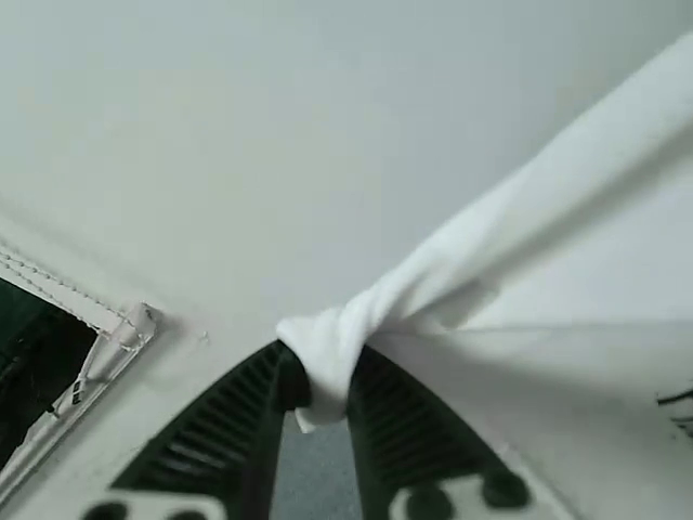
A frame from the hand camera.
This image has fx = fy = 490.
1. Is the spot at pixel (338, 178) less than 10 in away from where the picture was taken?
No
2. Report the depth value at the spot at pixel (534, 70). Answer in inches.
In camera coordinates, the spot at pixel (534, 70) has a depth of 18.9 in.
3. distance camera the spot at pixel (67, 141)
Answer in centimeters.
The distance between the lens and the spot at pixel (67, 141) is 48.0 cm.
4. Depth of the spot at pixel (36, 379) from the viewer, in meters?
The distance from the camera to the spot at pixel (36, 379) is 0.619 m.
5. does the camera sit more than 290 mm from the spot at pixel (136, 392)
Yes
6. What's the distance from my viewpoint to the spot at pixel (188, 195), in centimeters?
The spot at pixel (188, 195) appears at a camera distance of 51.6 cm.
